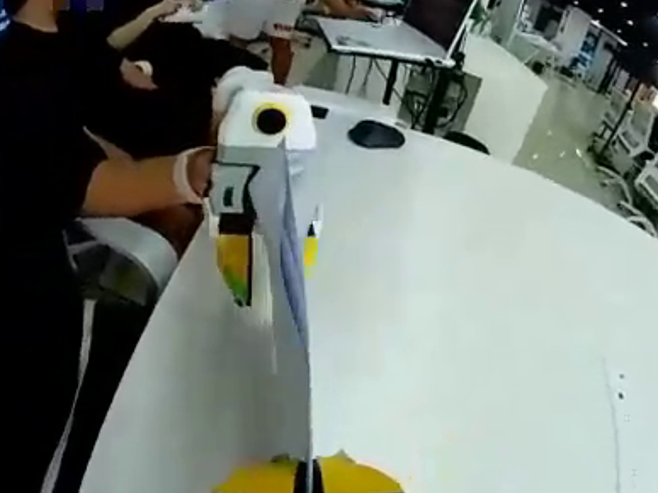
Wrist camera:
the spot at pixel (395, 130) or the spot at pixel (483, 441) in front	the spot at pixel (483, 441)
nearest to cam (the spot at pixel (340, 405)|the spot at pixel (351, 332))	the spot at pixel (340, 405)
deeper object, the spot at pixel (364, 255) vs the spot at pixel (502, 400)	the spot at pixel (364, 255)
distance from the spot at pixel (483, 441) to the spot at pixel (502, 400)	0.056 meters
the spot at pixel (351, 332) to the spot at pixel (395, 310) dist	0.062 meters
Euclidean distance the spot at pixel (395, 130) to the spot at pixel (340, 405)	0.541 meters
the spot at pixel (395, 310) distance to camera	0.406 meters
